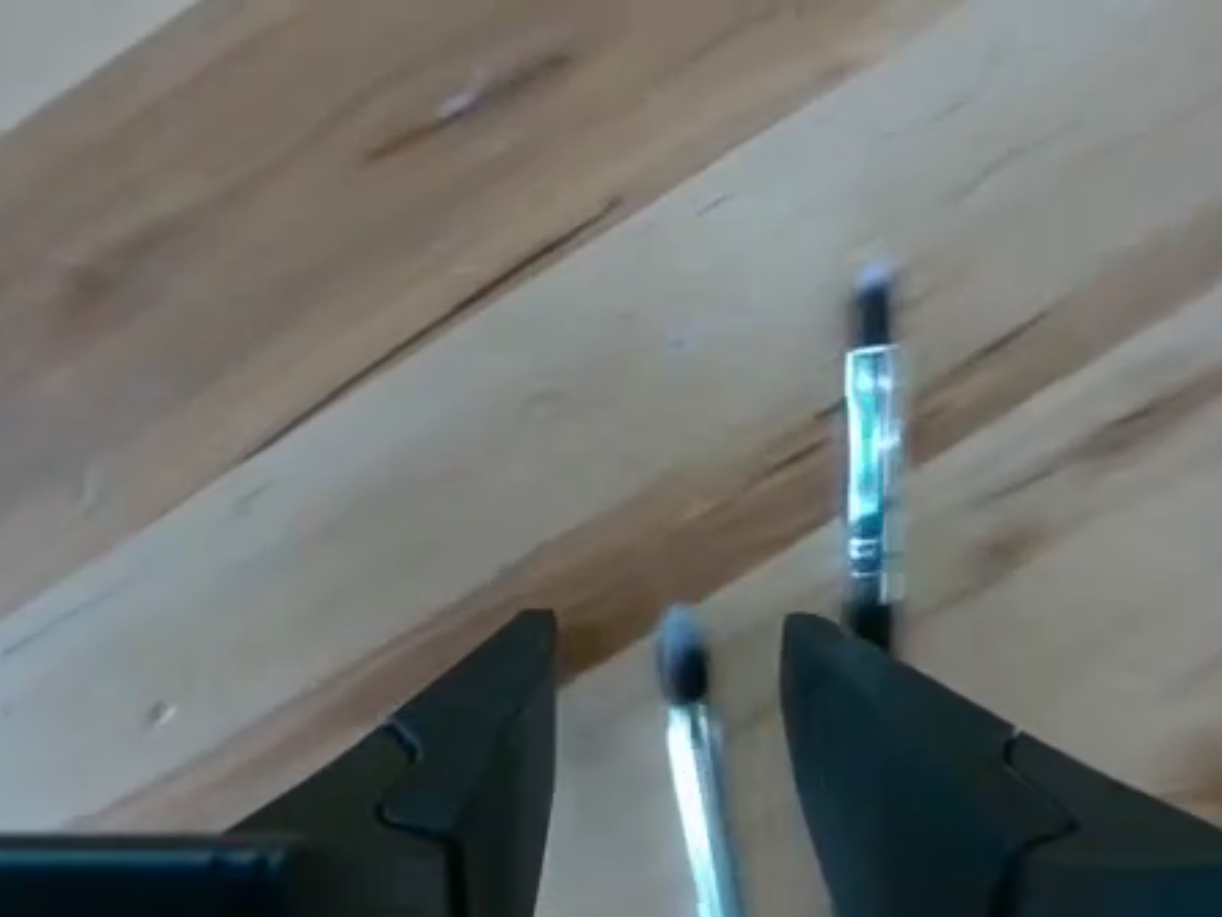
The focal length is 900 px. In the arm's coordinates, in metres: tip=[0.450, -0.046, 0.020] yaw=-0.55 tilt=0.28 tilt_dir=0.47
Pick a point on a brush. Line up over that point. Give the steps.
Brush: at (692, 799)
Spot straight below the gripper: (660, 654)
Gap right in the picture ~ 0.005 m
Gap up in the picture ~ -0.019 m
Picture right, in the arm's axes = (cos(yaw), sin(yaw)) = (cos(-0.55), sin(-0.55)) = (0.853, -0.523)
Picture up, in the arm's axes = (-sin(yaw), cos(yaw)) = (0.523, 0.853)
Move = gap right * picture right + gap up * picture up = 0.005 * (0.853, -0.523) + (-0.019) * (0.523, 0.853) = (-0.006, -0.019) m
Target = tip + move = (0.450, -0.046) + (-0.006, -0.019) = (0.444, -0.065) m
Length of the move = sqrt((-0.006)**2 + (-0.019)**2) = 0.01992 m
Lined up to begin with (within 0.02 m)? 0.01992 < 0.02, so yes
